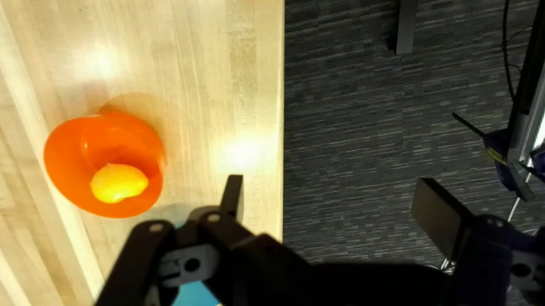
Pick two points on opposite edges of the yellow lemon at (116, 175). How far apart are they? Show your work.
Actual size ≈ 4.0 cm
Edge pixels: (112, 163), (124, 198)
Size in the image = √((124 - 112)² + (198 - 163)²) = 37 px
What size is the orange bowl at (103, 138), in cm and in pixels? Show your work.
Actual size ≈ 11.6 cm
Edge pixels: (104, 112), (104, 216)
Size in the image = 216 - 112 = 104 px
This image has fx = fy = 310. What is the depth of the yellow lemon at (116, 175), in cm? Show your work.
Distance from the camera = focal length × actual size / size in the image = 310 × 4.0 / 37 = 33.5 cm
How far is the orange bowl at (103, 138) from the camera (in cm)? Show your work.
Distance from the camera = focal length × actual size / size in the image = 310 × 11.6 / 104 = 34.6 cm
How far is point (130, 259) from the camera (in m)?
0.090
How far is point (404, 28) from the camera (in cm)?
123.4
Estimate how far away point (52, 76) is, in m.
0.322
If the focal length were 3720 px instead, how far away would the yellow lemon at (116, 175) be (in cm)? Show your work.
Distance from the camera = focal length × actual size / size in the image = 3720 × 4.0 / 37 = 402.2 cm
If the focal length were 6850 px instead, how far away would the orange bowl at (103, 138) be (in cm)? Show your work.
Distance from the camera = focal length × actual size / size in the image = 6850 × 11.6 / 104 = 764.0 cm
